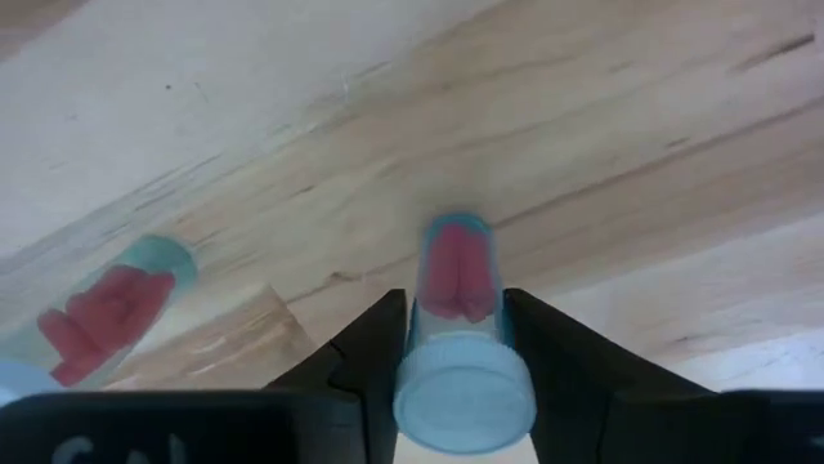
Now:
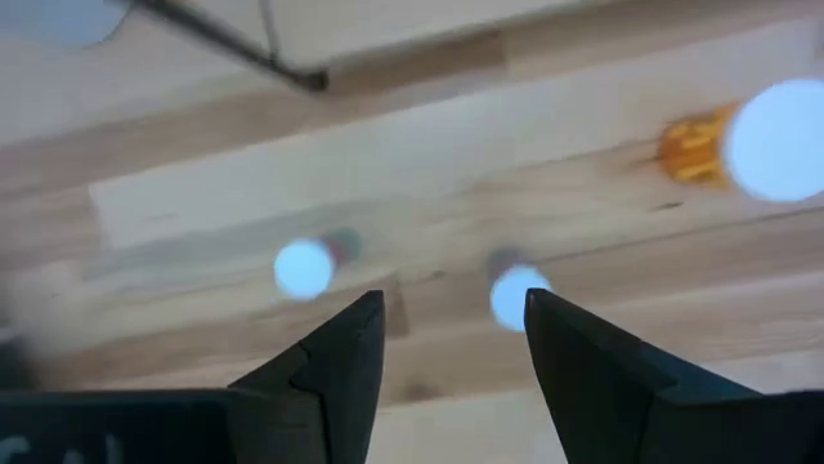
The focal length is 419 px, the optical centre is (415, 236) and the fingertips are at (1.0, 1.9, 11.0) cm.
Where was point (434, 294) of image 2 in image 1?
[343, 306]
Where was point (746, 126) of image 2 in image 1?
out of view
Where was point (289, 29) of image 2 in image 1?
out of view
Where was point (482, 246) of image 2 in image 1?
[404, 215]
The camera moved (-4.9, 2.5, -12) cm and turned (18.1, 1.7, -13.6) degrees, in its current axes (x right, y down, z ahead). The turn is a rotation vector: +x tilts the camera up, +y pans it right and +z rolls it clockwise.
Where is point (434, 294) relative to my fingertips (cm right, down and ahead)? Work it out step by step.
Match in image 1: (343, 306)
Lens distortion: small
Corrected for the turn = (343, 306) rotated by (-18.1, -1.7, 13.6) degrees = (289, 431)
Disparity in x = 289 - 434 = -145 px
Pixels from centre = 289 - 415 = -126 px
Depth = (focal length * move right - pixels from centre * move ahead) / disparity = (419 * (-4.9) - (-126) * (-12)) / (-145) = (-2053.1 - 1512) / (-145) = -3565.1 / (-145) = 24.6 cm
Right of the camera = (x - centre x) * depth / focal length = (434 - 415) * 24.6 / 419 = 1.1 cm
Down from the camera = (y - centre y) * depth / focal length = (294 - 236) * 24.6 / 419 = 3.4 cm
From the fingertips = (right, down, depth) - fingertips = (1.1, 3.4, 24.6) - (1.0, 1.9, 11.0) = (0.1, 1.5, 13.6) cm
Between the fingers? no
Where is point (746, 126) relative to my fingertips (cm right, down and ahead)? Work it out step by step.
Match in image 1: out of view, so can't triangulate
Depth ~ 15.5 cm
Right of the camera ~ 12.4 cm
Down from the camera ~ -4.1 cm
From the fingertips = (right, down, depth) - fingertips = (12.4, -4.1, 15.5) - (1.0, 1.9, 11.0) = (11.4, -6.0, 4.5) cm
Between the fingers? no
